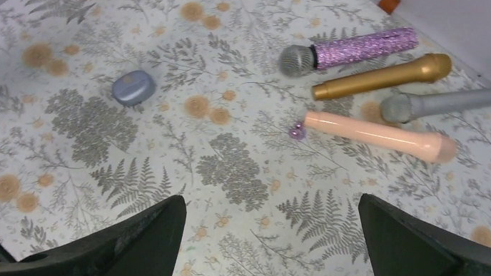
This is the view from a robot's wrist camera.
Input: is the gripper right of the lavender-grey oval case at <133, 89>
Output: Yes.
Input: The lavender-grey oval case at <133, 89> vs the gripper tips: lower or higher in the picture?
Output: Higher.
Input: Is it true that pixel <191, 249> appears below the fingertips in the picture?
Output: Yes.
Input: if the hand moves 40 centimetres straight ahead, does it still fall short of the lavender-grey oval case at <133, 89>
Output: No.
